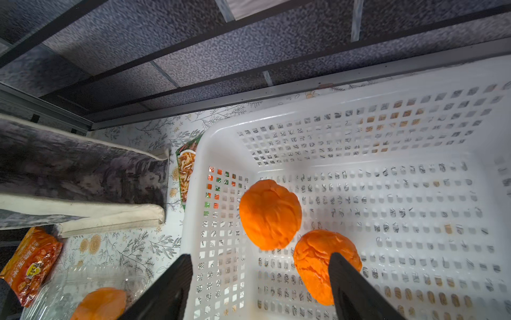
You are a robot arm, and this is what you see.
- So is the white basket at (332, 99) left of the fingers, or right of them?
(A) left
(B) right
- B
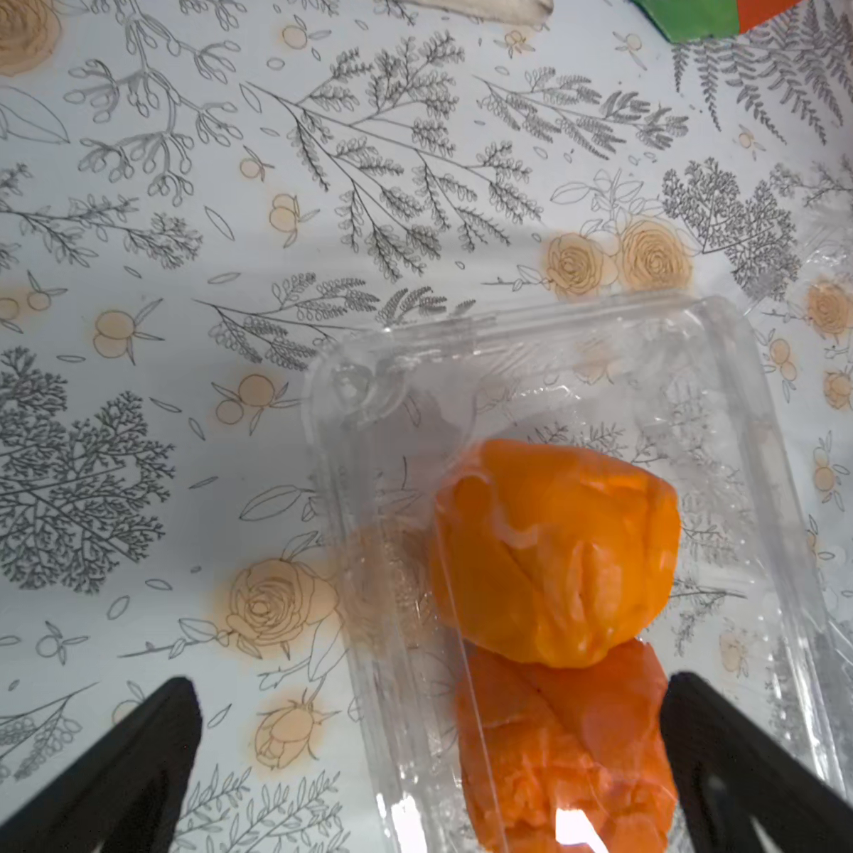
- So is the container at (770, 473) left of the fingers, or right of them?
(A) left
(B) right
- B
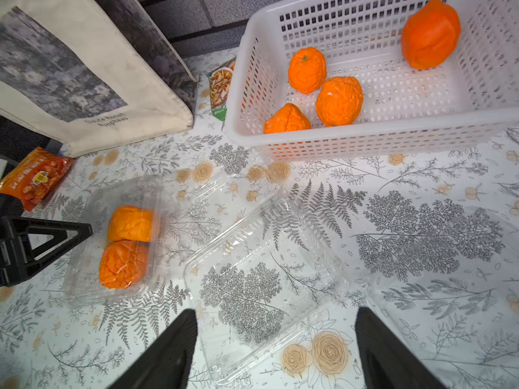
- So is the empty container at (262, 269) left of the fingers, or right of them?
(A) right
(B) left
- B
